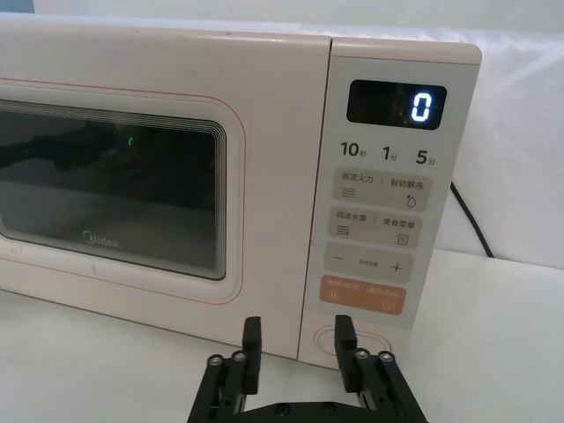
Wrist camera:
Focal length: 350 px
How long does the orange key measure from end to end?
Estimated 0.058 m.
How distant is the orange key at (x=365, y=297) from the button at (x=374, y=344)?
My estimate is 0.041 m.
